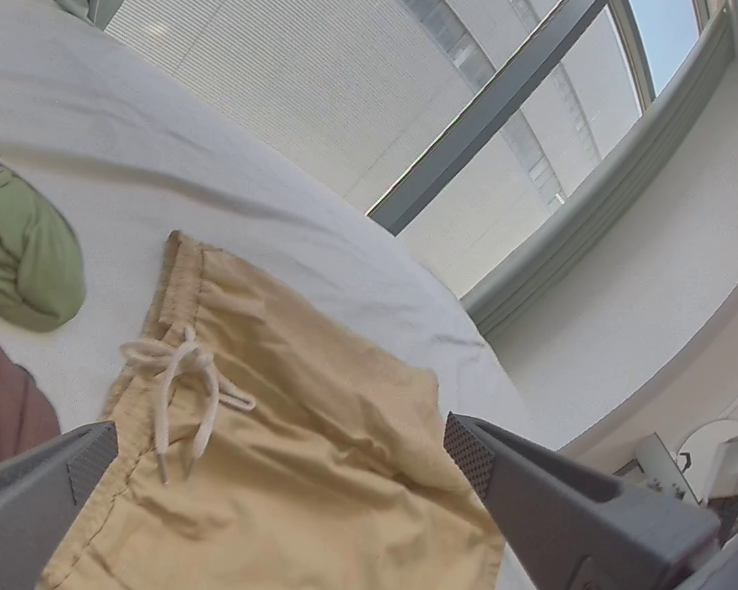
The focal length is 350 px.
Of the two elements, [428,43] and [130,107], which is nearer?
[130,107]

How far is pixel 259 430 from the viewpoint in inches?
9.76

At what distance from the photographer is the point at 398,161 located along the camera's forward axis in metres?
1.430

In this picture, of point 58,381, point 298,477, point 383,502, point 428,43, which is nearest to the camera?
point 58,381

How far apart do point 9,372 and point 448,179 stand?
4.906 feet

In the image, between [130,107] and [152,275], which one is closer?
[152,275]

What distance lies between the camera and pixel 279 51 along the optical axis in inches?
37.42

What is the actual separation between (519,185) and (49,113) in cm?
177.7

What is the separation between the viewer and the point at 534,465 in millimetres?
72

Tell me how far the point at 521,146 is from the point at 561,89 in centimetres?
32.2

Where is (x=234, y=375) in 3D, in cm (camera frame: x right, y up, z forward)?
(-10.2, -6.5, 25.8)

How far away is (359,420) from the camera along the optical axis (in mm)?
321

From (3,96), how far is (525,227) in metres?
2.026

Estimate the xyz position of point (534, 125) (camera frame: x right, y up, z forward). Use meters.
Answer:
(0.771, 0.715, 1.432)

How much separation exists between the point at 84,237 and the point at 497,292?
6.145ft

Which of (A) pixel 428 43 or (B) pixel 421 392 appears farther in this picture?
(A) pixel 428 43

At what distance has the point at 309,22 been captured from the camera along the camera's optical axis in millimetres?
926

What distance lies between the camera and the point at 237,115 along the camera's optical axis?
104.0 cm

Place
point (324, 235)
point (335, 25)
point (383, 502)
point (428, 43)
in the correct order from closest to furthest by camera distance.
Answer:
point (383, 502) < point (324, 235) < point (335, 25) < point (428, 43)

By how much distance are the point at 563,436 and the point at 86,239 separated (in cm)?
206.8

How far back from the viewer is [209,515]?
191 mm

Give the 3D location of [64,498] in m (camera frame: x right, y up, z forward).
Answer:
(-0.063, -0.049, 0.053)

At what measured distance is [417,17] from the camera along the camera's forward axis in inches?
41.25
